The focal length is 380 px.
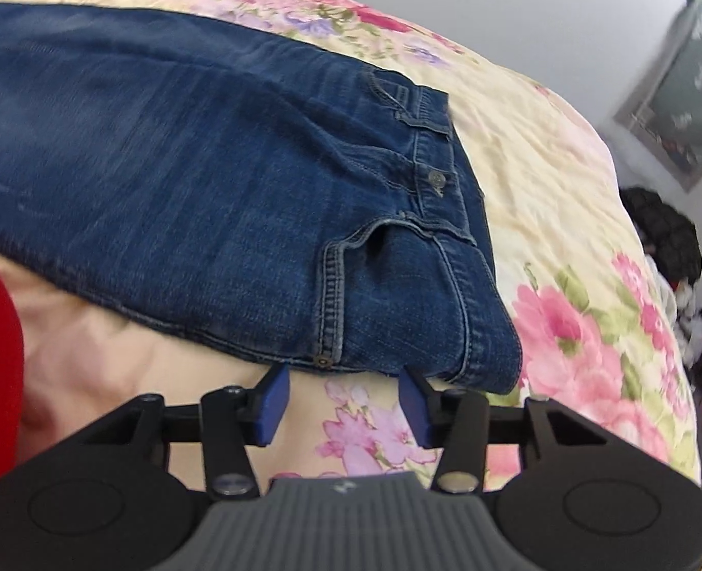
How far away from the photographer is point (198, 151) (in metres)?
0.199

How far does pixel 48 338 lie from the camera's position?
14.1cm

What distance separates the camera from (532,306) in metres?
0.249

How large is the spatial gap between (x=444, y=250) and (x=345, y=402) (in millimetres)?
106

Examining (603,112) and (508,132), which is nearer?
(508,132)

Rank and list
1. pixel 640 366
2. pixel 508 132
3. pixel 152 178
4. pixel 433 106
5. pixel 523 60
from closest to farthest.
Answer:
pixel 152 178 < pixel 640 366 < pixel 433 106 < pixel 508 132 < pixel 523 60

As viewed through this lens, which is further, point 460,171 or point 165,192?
point 460,171

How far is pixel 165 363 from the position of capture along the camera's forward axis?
6.09 inches

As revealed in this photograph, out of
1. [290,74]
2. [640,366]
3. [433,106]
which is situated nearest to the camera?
[640,366]

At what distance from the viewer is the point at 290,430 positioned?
0.505 ft

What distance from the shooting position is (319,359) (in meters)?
0.162

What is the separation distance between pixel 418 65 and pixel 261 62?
265 millimetres

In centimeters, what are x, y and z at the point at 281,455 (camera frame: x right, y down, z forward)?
(-2.9, 7.1, 14.7)

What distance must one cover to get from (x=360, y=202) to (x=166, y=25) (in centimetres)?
36.0

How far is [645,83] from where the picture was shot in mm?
1327

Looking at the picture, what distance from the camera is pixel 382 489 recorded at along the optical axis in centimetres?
5.6

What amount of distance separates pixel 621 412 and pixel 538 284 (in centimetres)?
11.8

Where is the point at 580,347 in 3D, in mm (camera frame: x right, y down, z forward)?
(166, 45, 240)

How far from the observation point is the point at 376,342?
0.166 m

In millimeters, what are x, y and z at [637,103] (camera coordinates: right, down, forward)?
(1514, -952, 1423)

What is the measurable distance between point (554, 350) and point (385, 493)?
221 millimetres

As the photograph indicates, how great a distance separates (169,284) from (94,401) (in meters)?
0.065

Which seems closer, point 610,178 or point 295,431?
point 295,431
